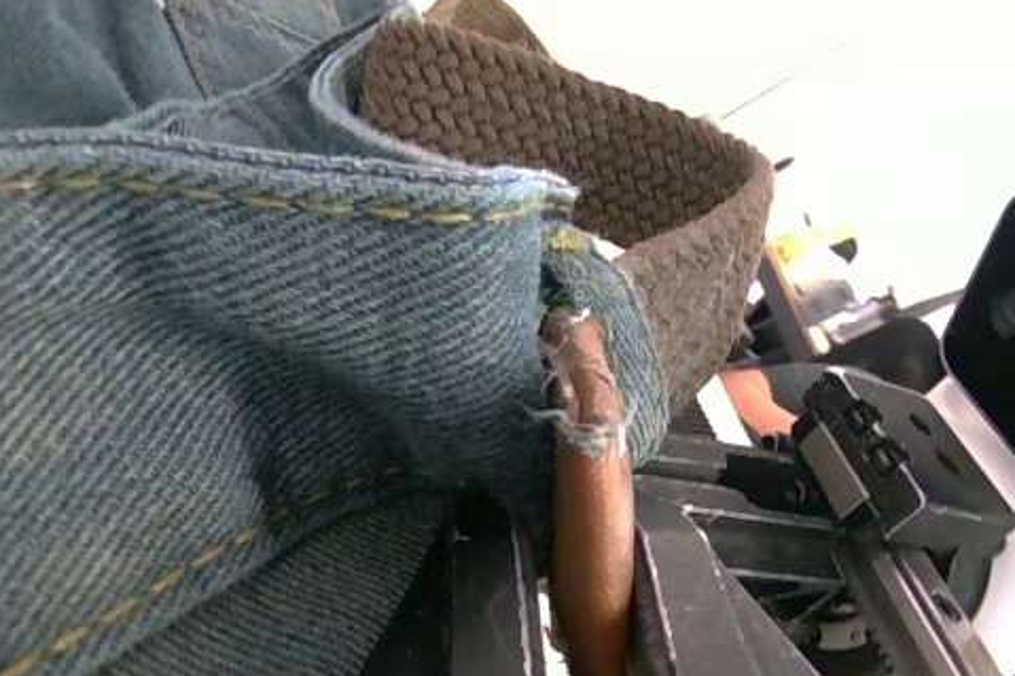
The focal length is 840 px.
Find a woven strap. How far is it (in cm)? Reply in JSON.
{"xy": [674, 191], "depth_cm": 14.7}
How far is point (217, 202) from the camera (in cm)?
7.1
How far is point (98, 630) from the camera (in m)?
0.077
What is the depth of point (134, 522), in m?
0.078
